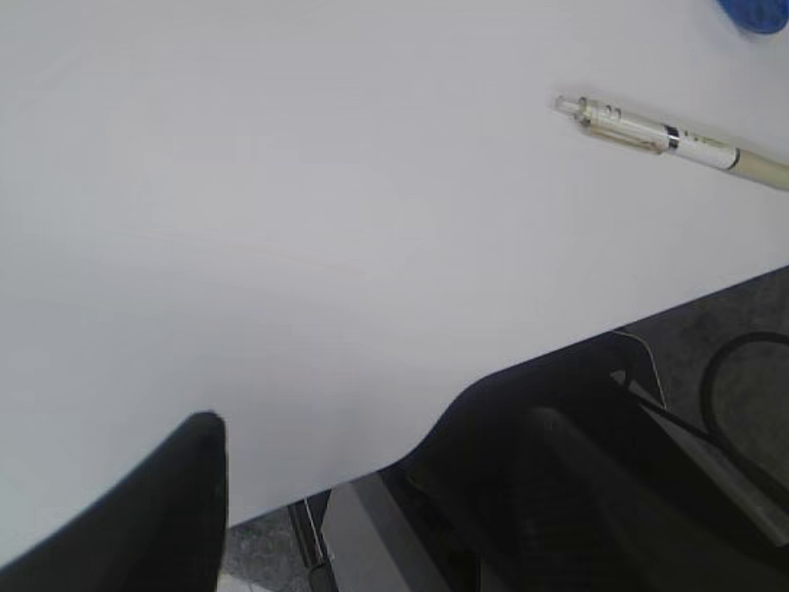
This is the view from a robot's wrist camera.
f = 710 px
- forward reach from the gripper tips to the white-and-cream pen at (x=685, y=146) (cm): 25.1
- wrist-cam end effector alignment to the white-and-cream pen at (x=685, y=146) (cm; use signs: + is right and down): 15.6, -0.5
